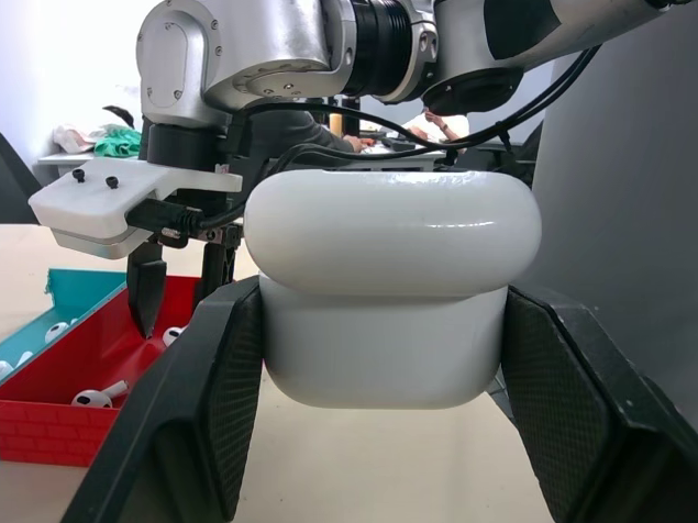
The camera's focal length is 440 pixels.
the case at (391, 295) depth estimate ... 8.0 cm
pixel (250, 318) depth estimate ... 8.2 cm
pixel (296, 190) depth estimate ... 7.6 cm
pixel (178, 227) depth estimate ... 21.2 cm
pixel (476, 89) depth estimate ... 28.0 cm
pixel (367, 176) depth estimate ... 7.8 cm
